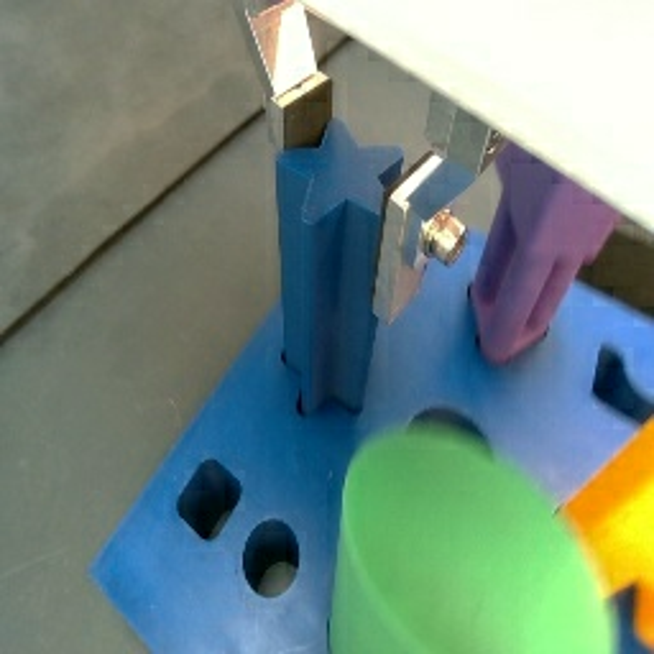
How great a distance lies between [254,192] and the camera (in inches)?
13.60

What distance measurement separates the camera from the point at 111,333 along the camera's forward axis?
27.4 centimetres

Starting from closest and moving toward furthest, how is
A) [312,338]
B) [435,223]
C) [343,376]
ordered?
[435,223], [312,338], [343,376]

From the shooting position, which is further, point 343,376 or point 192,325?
point 192,325

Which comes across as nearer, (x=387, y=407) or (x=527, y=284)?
(x=527, y=284)

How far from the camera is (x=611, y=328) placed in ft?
0.702

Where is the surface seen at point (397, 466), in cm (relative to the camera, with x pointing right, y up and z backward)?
(1.3, -1.8, -6.9)

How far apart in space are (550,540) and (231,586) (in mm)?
125

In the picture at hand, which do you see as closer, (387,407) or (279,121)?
(279,121)

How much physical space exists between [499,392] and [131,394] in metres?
0.214

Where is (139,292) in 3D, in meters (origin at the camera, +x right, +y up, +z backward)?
(-0.132, 0.021, -0.291)

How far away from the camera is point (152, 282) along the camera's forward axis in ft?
0.971

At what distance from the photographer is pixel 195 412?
0.246 metres

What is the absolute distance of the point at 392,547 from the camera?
2.47 inches

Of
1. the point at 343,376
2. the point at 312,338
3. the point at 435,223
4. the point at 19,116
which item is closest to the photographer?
the point at 435,223

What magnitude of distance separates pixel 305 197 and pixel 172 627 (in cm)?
12.7

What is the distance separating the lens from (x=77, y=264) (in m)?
0.296

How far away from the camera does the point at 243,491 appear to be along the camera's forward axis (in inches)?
6.76

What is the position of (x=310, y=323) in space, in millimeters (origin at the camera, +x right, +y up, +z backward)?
(-3, 2, -156)

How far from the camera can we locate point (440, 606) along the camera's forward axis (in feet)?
0.192

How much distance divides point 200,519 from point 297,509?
0.057 metres

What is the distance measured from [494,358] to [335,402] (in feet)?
0.268
